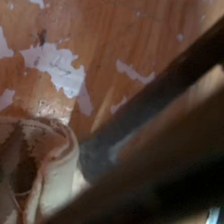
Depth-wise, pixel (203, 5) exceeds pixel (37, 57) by 4.7 cm.
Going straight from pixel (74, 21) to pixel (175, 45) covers 5.4 cm.
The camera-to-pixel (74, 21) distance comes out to 9.2 cm.
